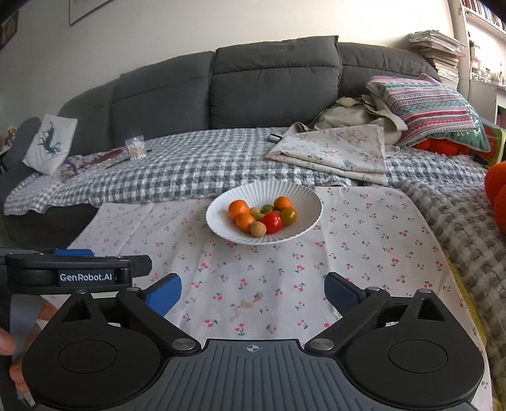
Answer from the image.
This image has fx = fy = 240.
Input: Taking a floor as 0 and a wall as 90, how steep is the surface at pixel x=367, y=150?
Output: 20°
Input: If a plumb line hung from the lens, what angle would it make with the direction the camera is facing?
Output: 59°
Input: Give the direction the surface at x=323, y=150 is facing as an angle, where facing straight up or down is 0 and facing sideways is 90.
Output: 10°
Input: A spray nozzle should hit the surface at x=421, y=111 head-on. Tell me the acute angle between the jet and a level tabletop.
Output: 54°
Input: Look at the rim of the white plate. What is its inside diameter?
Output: 7.9 inches
